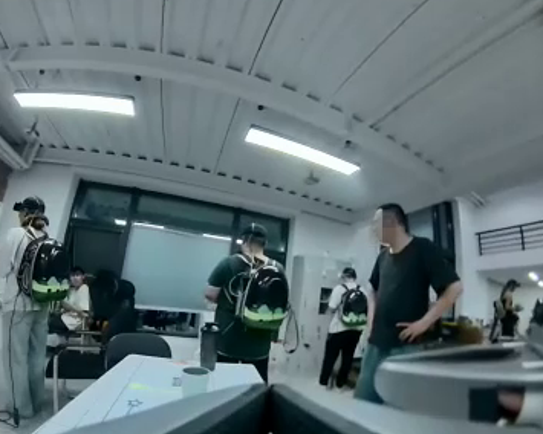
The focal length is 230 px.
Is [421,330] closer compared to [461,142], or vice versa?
[421,330]

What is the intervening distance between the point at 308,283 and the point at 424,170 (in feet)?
7.167

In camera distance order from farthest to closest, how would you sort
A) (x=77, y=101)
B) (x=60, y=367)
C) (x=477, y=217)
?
(x=477, y=217), (x=77, y=101), (x=60, y=367)

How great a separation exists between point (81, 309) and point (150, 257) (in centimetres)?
131.4

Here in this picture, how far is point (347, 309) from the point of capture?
106.50 inches

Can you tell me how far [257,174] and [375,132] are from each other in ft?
5.960

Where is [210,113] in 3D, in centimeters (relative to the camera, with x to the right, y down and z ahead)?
(-64.2, -112.9, 243.1)

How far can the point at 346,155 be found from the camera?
9.486ft

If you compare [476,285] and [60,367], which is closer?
[60,367]

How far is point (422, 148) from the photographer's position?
2484 mm

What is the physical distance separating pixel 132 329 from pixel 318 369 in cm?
263.5

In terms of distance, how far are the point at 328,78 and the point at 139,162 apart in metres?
2.798

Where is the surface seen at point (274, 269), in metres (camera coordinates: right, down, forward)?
(0.021, 0.343, 1.478)

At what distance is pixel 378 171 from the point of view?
10.209ft

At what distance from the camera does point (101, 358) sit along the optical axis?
128.2 centimetres

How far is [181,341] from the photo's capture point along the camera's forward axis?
2.969 metres

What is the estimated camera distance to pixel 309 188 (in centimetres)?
386.6

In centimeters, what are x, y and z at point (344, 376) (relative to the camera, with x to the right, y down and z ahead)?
(102.8, 211.5, 255.2)

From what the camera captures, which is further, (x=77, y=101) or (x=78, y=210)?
(x=78, y=210)

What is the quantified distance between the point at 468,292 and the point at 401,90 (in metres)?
7.252

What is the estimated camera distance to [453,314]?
5593 millimetres

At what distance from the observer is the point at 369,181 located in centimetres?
337.1

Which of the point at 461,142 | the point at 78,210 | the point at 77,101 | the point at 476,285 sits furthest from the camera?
the point at 476,285
